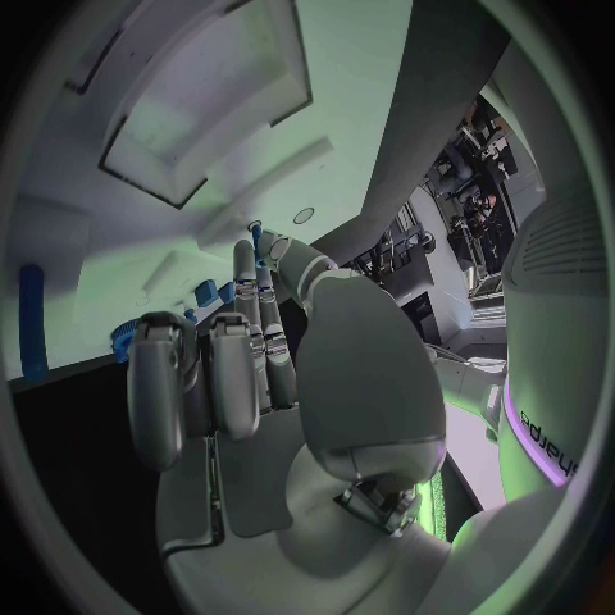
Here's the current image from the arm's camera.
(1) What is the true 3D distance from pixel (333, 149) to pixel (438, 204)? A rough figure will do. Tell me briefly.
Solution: Roughly 338 centimetres in a straight line.
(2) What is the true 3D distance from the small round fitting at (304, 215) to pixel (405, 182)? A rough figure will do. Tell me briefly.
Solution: Roughly 18 centimetres in a straight line.
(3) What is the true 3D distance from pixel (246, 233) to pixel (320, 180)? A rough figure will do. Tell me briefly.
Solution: Roughly 7 centimetres in a straight line.
